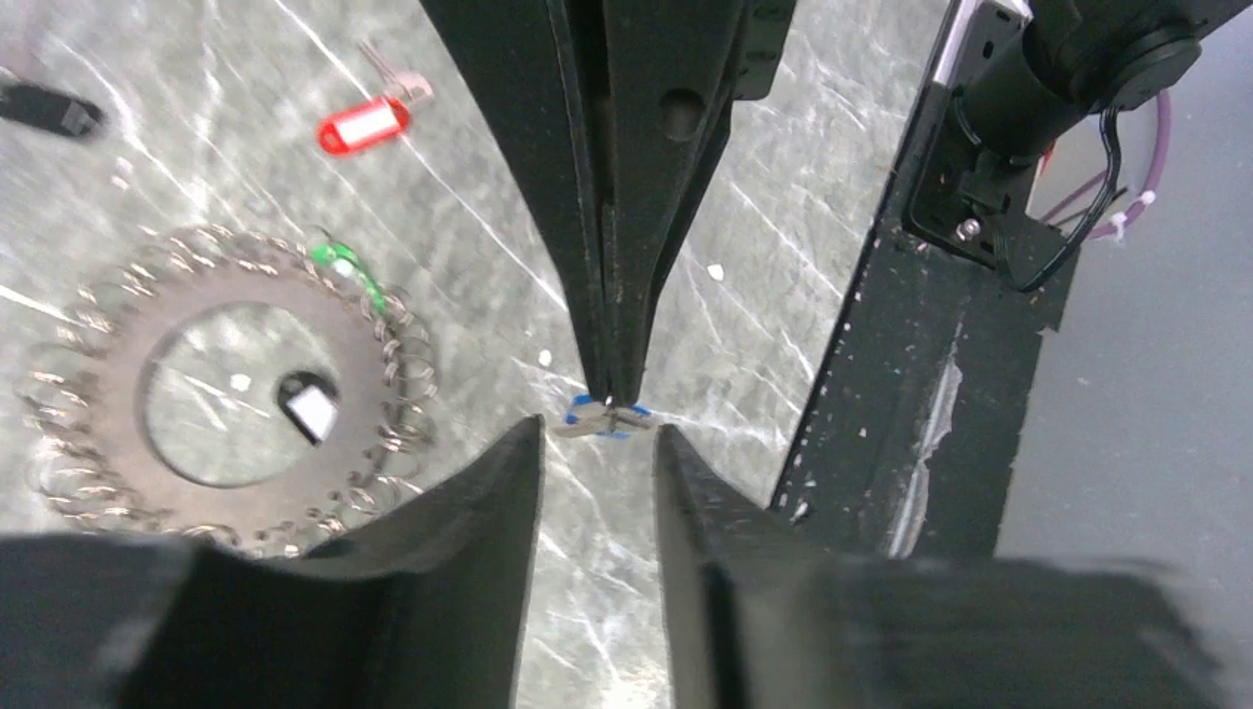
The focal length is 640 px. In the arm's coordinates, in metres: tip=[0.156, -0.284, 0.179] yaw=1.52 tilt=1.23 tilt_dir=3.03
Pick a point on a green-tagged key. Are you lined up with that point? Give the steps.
Green-tagged key: at (350, 275)
Where the gripper would land if it went straight down: (555, 509)
Gap right in the picture ≈ -0.107 m
Gap up in the picture ≈ 0.111 m
Picture right, in the arm's axes = (cos(yaw), sin(yaw)) = (cos(1.52), sin(1.52)) = (0.051, 0.999)
Picture up, in the arm's axes = (-sin(yaw), cos(yaw)) = (-0.999, 0.051)
Move = gap right · picture right + gap up · picture up = -0.107 · (0.051, 0.999) + 0.111 · (-0.999, 0.051) = (-0.116, -0.101) m
Goal = tip + move = (0.156, -0.284) + (-0.116, -0.101) = (0.040, -0.385) m
Distance to move = √((-0.116)² + (-0.101)²) = 0.154 m
Lined up (within 0.02 m)? 0.154 ≥ 0.02, so no
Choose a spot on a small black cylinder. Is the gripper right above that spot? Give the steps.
Small black cylinder: at (33, 108)
Where the gripper would land if it went straight down: (555, 509)
Gap right in the picture ≈ -0.268 m
Gap up in the picture ≈ 0.186 m
Picture right, in the arm's axes = (cos(yaw), sin(yaw)) = (cos(1.52), sin(1.52)) = (0.051, 0.999)
Picture up, in the arm's axes = (-sin(yaw), cos(yaw)) = (-0.999, 0.051)
Move = gap right · picture right + gap up · picture up = -0.268 · (0.051, 0.999) + 0.186 · (-0.999, 0.051) = (-0.199, -0.258) m
Goal = tip + move = (0.156, -0.284) + (-0.199, -0.258) = (-0.043, -0.542) m
Distance to move = √((-0.199)² + (-0.258)²) = 0.326 m
Lined up (within 0.02 m)? 0.326 ≥ 0.02, so no
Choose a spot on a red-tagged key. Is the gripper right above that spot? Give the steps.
Red-tagged key: at (362, 121)
Where the gripper would land if it went straight down: (555, 509)
Gap right in the picture ≈ -0.113 m
Gap up in the picture ≈ 0.200 m
Picture right, in the arm's axes = (cos(yaw), sin(yaw)) = (cos(1.52), sin(1.52)) = (0.051, 0.999)
Picture up, in the arm's axes = (-sin(yaw), cos(yaw)) = (-0.999, 0.051)
Move = gap right · picture right + gap up · picture up = -0.113 · (0.051, 0.999) + 0.200 · (-0.999, 0.051) = (-0.206, -0.103) m
Goal = tip + move = (0.156, -0.284) + (-0.206, -0.103) = (-0.050, -0.387) m
Distance to move = √((-0.206)² + (-0.103)²) = 0.230 m
Lined up (within 0.02 m)? 0.230 ≥ 0.02, so no
